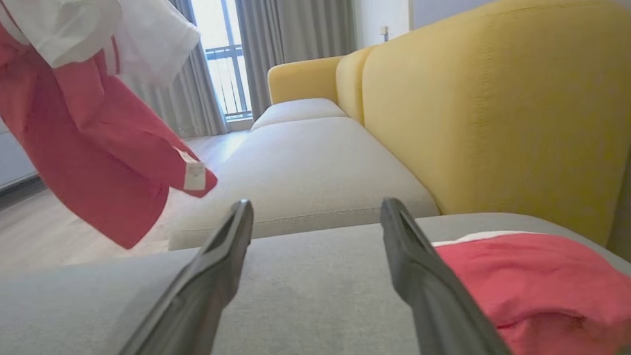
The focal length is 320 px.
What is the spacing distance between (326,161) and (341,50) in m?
3.058

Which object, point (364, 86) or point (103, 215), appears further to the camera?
point (364, 86)

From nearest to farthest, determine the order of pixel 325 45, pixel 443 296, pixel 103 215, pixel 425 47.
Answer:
1. pixel 443 296
2. pixel 103 215
3. pixel 425 47
4. pixel 325 45

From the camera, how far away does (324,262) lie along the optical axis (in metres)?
0.372

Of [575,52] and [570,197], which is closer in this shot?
[575,52]

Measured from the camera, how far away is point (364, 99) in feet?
5.136

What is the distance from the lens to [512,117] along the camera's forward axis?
1.705 feet

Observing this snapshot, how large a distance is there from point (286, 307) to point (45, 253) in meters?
1.587

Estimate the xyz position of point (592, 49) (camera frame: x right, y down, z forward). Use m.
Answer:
(0.435, -0.201, 0.488)

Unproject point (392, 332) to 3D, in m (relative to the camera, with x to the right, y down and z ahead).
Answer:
(0.065, 0.130, 0.263)

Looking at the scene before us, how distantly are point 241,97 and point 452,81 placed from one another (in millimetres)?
3503

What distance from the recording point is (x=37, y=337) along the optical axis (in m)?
0.298

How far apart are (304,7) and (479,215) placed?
11.497ft

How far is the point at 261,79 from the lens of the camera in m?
3.627

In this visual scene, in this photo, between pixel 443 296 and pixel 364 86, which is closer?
pixel 443 296

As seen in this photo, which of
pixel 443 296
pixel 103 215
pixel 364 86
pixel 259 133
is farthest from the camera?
pixel 364 86

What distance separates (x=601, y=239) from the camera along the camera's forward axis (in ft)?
1.934

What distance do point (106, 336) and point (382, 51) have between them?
1.208 meters

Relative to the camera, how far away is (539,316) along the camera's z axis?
0.746ft

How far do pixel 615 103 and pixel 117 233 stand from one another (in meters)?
0.763

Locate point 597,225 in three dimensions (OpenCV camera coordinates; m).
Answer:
(0.530, 0.089, 0.582)

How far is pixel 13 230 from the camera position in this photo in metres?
1.633

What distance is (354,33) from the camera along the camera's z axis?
11.477ft
